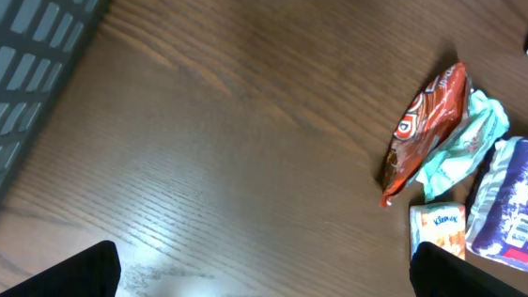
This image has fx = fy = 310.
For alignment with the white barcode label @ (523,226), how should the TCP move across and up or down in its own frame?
Right 0.260 m, down 0.128 m.
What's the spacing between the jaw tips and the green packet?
0.281 m.
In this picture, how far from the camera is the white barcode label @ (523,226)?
0.302 m.
